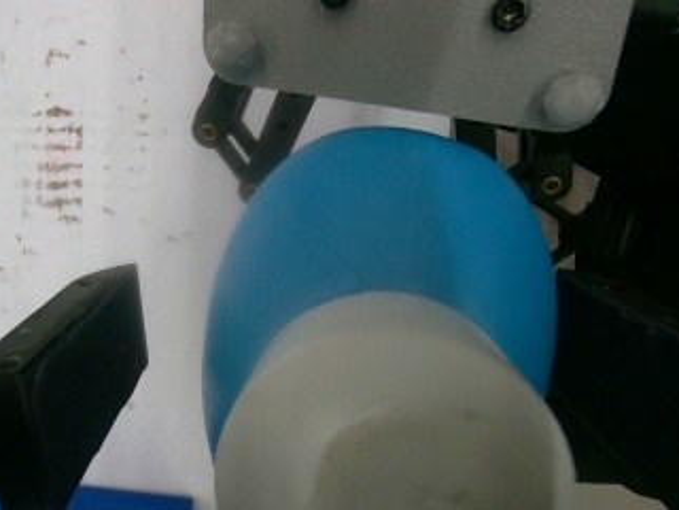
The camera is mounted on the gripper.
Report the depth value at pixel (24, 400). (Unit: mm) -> roughly 57 mm
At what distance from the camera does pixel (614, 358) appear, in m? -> roughly 0.082 m
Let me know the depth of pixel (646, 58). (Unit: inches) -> roughly 16.0 in
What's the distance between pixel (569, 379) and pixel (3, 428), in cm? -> roughly 9.6 cm
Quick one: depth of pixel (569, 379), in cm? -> roughly 9.2 cm
